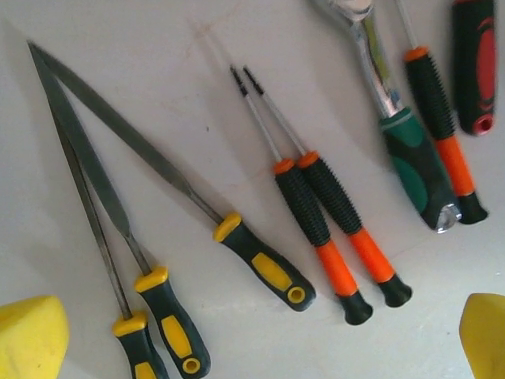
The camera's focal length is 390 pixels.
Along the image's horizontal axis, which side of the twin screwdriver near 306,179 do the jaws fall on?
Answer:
Left
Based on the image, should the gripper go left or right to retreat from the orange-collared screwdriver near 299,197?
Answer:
Left
